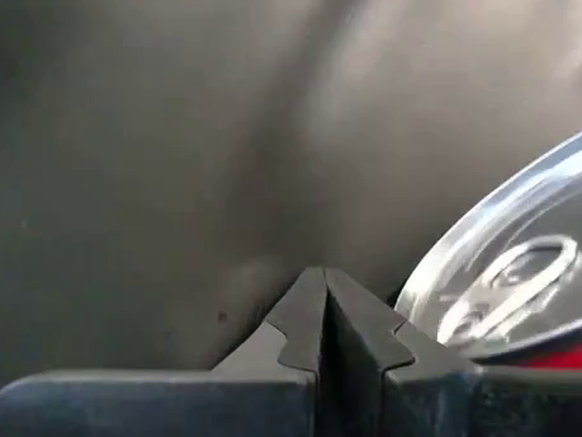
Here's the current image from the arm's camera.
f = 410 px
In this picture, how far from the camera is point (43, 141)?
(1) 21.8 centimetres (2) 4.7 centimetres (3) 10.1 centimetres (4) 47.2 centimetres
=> (3)
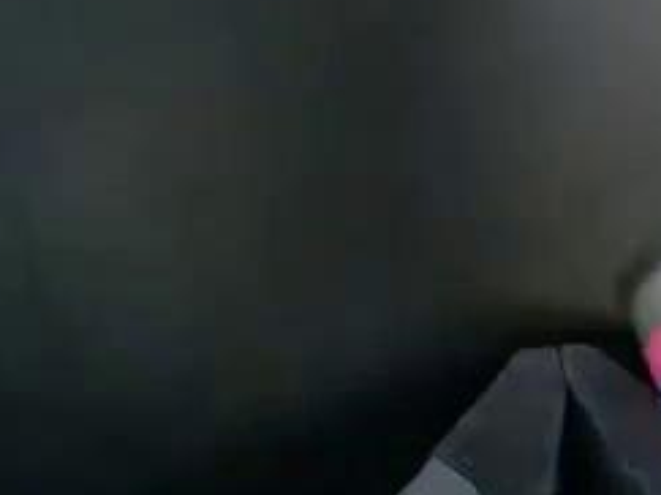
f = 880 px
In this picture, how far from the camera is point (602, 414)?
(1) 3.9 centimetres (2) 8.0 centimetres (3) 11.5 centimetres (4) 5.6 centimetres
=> (2)
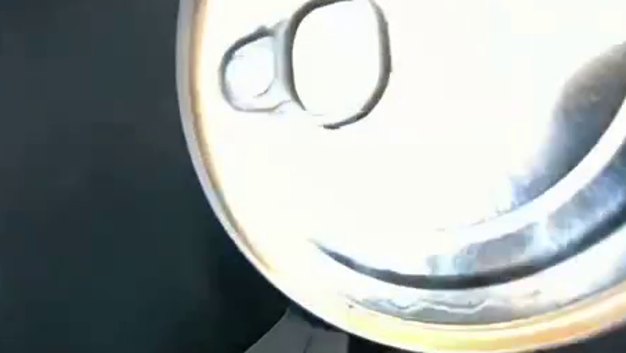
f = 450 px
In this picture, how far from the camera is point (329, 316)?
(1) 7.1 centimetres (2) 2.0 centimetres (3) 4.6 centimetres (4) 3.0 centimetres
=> (1)
